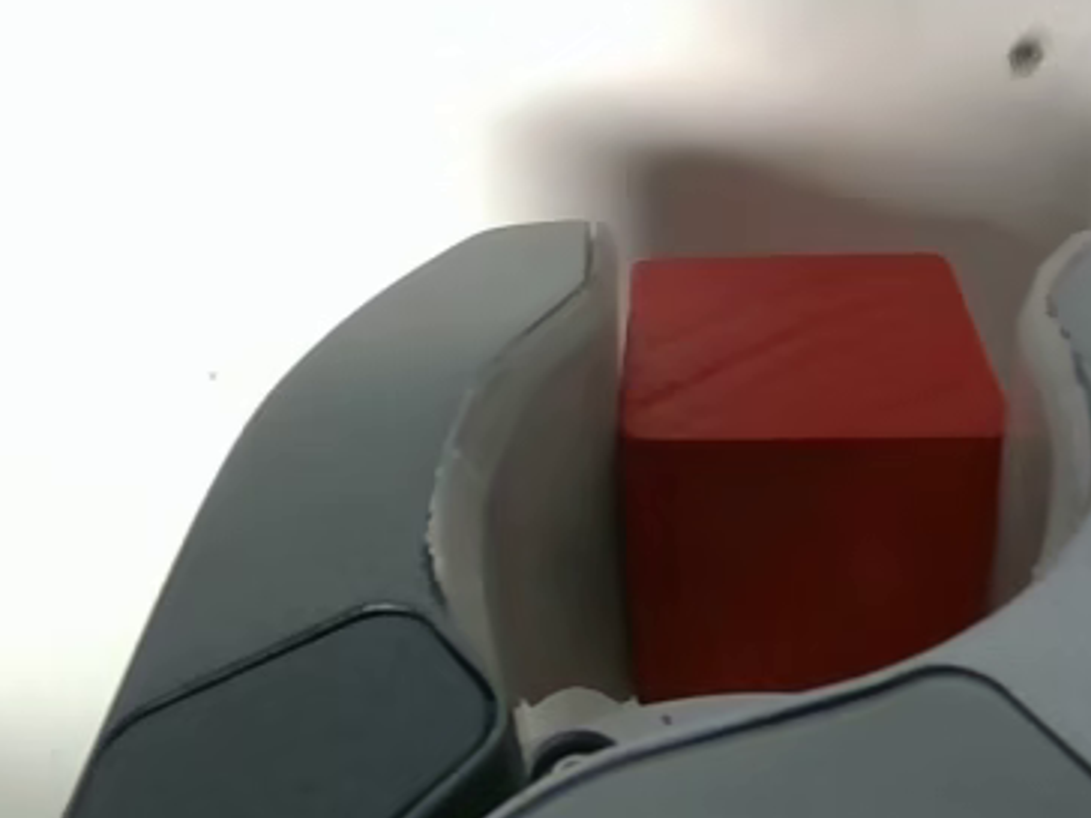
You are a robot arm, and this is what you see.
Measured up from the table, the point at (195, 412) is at 0 mm.
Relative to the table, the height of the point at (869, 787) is 118 mm.
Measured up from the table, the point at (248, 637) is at 107 mm.
